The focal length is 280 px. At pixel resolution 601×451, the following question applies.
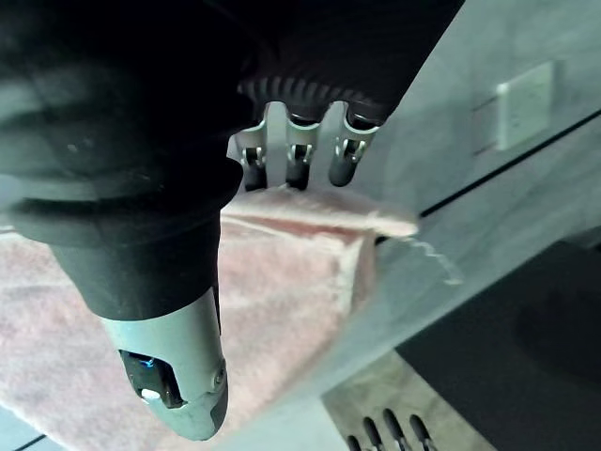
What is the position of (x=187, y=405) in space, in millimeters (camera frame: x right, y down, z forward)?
(-38, 61, 101)

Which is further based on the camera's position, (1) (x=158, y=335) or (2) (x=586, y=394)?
(2) (x=586, y=394)

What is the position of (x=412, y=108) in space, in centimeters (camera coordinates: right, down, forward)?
(12.4, -13.3, 29.5)

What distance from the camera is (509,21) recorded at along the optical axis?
0.929 ft

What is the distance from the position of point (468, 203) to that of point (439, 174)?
70mm

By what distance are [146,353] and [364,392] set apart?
1.522ft

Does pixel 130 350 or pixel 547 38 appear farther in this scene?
pixel 547 38

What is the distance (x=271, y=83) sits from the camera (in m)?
0.072

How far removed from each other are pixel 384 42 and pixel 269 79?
29 mm

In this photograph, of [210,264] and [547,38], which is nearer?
[210,264]

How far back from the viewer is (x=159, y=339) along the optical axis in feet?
0.266

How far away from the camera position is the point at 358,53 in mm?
70

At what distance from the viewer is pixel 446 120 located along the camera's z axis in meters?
0.312

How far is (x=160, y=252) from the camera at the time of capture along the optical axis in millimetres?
65

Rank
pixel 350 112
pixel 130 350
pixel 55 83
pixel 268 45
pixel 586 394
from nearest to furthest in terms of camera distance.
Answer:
1. pixel 55 83
2. pixel 268 45
3. pixel 130 350
4. pixel 350 112
5. pixel 586 394

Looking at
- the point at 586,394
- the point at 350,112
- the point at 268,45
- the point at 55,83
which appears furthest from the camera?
the point at 586,394

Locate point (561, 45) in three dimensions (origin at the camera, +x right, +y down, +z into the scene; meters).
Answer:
(0.300, -0.214, 0.309)

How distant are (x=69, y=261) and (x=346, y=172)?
137mm

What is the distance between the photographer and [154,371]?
0.088 meters

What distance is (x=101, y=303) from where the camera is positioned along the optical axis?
71 mm

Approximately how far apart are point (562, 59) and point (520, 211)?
0.189 m

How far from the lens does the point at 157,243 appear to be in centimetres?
6.3

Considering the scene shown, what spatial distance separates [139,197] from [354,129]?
0.107 metres
